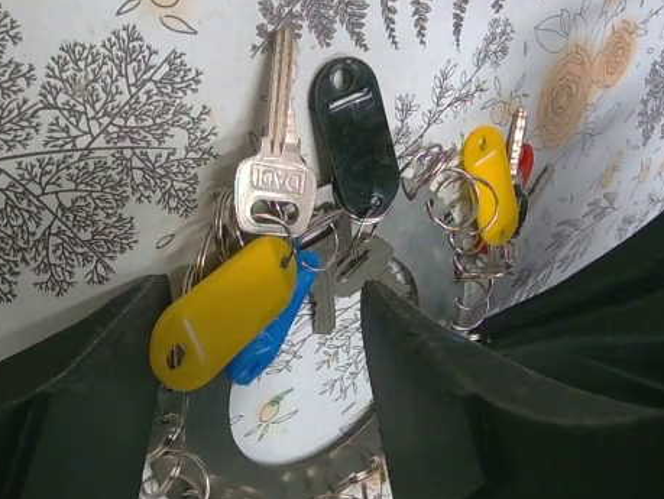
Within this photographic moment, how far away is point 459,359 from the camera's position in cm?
9.4

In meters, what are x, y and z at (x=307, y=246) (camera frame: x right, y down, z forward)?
(-0.007, -0.001, 0.165)

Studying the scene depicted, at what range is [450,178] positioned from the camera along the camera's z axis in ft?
0.694

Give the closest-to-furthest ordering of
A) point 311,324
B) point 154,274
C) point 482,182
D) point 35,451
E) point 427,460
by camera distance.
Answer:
point 35,451 → point 427,460 → point 154,274 → point 311,324 → point 482,182

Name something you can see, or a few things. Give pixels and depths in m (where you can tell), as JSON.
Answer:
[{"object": "bare silver key", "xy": [279, 145], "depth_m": 0.146}, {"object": "blue plastic tag", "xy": [279, 321]}, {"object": "black oval tag", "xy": [355, 135], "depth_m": 0.163}]

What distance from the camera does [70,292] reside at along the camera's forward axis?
0.431 feet

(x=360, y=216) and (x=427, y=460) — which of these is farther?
(x=360, y=216)

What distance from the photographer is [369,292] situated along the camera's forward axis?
0.140m

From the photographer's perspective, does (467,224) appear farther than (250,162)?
Yes

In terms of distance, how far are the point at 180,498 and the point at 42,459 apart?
0.125 metres

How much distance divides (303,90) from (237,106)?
0.022 meters

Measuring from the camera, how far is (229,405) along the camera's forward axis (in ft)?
0.600

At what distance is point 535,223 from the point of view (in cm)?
27.7

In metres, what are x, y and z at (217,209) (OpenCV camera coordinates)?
(-0.031, -0.011, 0.151)

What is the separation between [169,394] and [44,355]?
0.076m

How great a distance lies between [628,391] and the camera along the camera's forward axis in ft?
0.738

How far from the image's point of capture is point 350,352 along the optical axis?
0.216m

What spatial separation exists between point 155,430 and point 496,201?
0.148 metres
